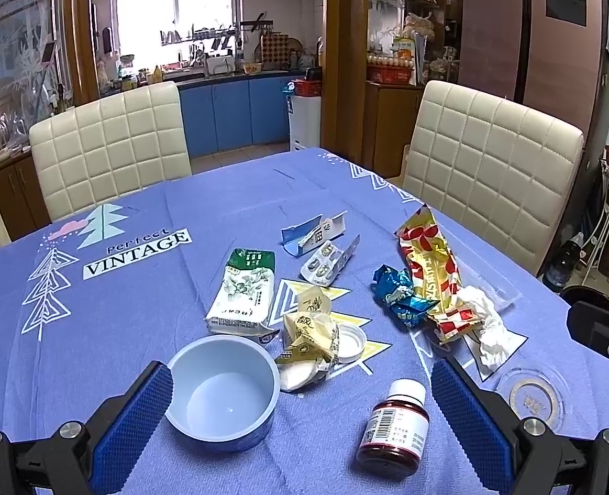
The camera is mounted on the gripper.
The blue bowl near (222, 393) appears at a camera distance of 24.0 cm.
The dark medicine bottle near (395, 430) appears at a camera distance of 17.7 cm.
The spot at (322, 475) appears at a camera distance of 18.8 cm.
The yellow crumpled wrapper near (309, 341) appears at a camera distance of 24.9 cm.
The spot at (390, 0) appears at a camera distance of 172.6 cm.
The spot at (318, 439) appears at a camera distance of 21.3 cm.
